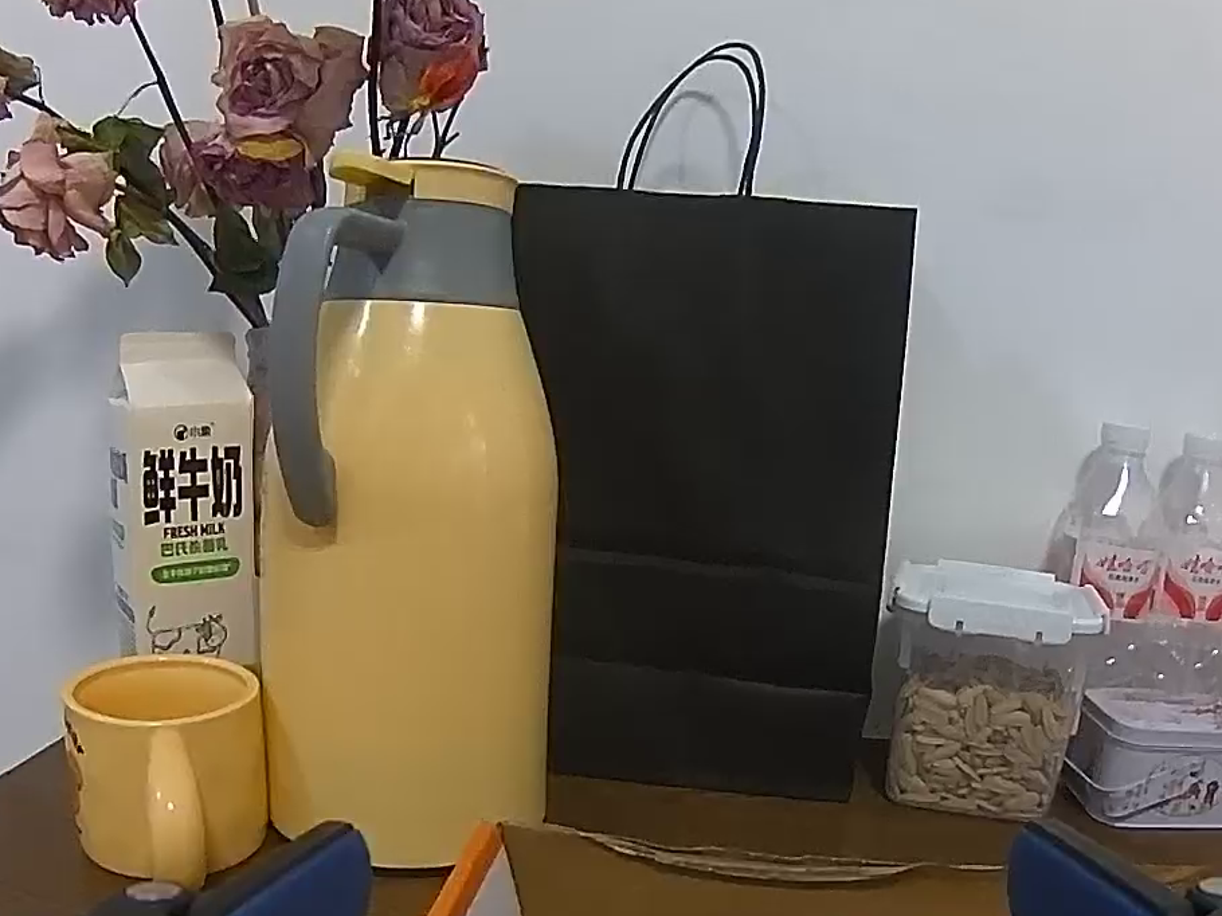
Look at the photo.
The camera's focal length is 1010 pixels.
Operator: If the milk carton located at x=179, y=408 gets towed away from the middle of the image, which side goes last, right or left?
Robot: Right
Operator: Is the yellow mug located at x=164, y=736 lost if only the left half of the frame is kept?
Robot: No
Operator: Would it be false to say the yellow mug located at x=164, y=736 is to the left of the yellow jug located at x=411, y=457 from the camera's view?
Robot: No
